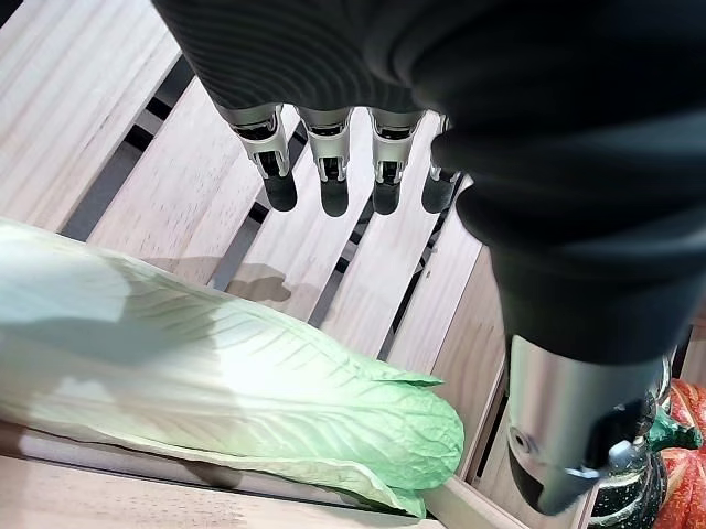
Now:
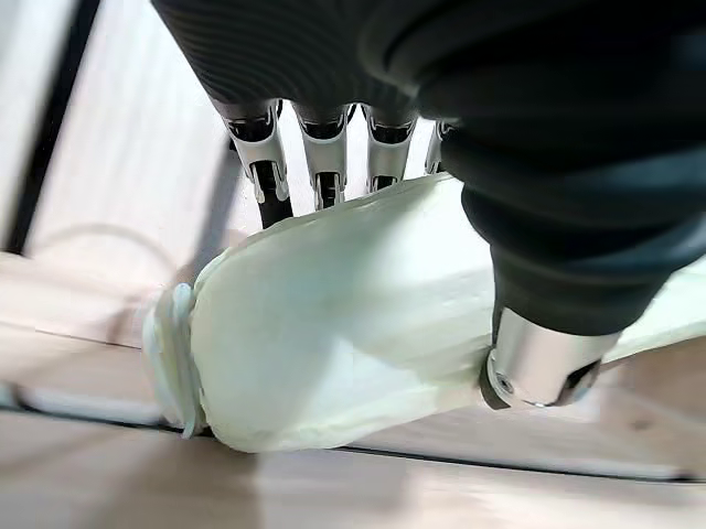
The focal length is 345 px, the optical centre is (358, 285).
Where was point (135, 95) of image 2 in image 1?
[15, 113]
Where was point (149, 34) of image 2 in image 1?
[46, 68]
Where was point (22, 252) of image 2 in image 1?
out of view
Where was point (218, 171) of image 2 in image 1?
[83, 197]
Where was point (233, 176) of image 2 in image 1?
[96, 204]
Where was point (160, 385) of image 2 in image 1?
out of view
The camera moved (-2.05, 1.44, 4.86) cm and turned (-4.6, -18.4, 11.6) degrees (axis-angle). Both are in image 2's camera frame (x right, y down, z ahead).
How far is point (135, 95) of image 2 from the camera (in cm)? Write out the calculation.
In image 1: (15, 113)
Lens distortion: small
With the camera's turn undone = (15, 113) rotated by (4.6, 18.4, -11.6) degrees = (157, 170)
Shift in y = 170 − 95 = 75 px
Pixels from centre = 170 − 285 = -115 px
Depth = (focal length × move down − pixels from centre × move ahead) ÷ shift = (345 × 1.44 − (-115) × 4.86) ÷ 75 = (496.8 − (-558.9)) ÷ 75 = 1055.7 ÷ 75 = 14.1 cm
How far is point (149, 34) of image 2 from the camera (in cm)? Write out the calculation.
In image 1: (46, 68)
Lens distortion: small
With the camera's turn undone = (46, 68) rotated by (4.6, 18.4, -11.6) degrees = (167, 126)
Shift in y = 126 − 34 = 92 px
Pixels from centre = 126 − 285 = -159 px
Depth = (focal length × move down − pixels from centre × move ahead) ÷ shift = (345 × 1.44 − (-159) × 4.86) ÷ 92 = (496.8 − (-772.74)) ÷ 92 = 1269.54 ÷ 92 = 13.8 cm
